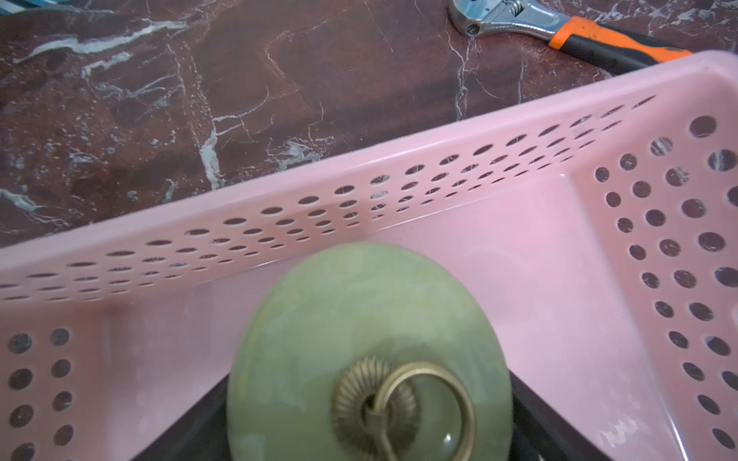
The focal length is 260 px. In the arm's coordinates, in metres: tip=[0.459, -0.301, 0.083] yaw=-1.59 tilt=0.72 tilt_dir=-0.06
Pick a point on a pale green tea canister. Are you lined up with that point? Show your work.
Pale green tea canister: at (359, 319)
Spot straight below the gripper: (368, 375)
Gap right in the picture: about -0.003 m
Gap up in the picture: about 0.021 m
Picture right, in the arm's axes = (cos(yaw), sin(yaw)) = (cos(-1.59), sin(-1.59)) = (-0.019, -1.000)
Picture up, in the arm's axes = (-sin(yaw), cos(yaw)) = (1.000, -0.019)
Move = gap right * picture right + gap up * picture up = -0.003 * (-0.019, -1.000) + 0.021 * (1.000, -0.019) = (0.021, 0.003) m
Goal = tip + move = (0.459, -0.301) + (0.021, 0.003) = (0.480, -0.298) m
Length of the move = sqrt(0.021^2 + 0.003^2) = 0.021 m
Lined up (within 0.02 m)? 0.021 >= 0.02, so no
